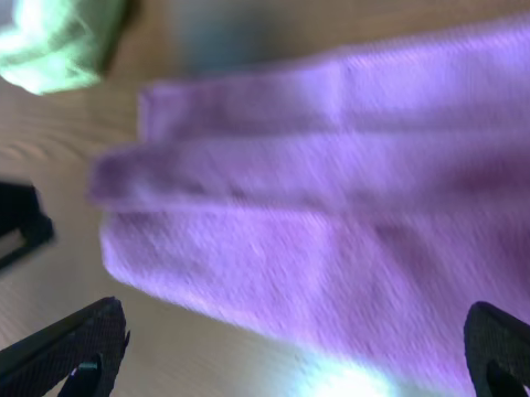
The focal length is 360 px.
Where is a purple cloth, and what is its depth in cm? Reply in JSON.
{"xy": [359, 188], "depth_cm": 16.7}
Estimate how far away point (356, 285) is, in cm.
15.8
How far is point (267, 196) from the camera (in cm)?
18.9
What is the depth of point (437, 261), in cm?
14.5
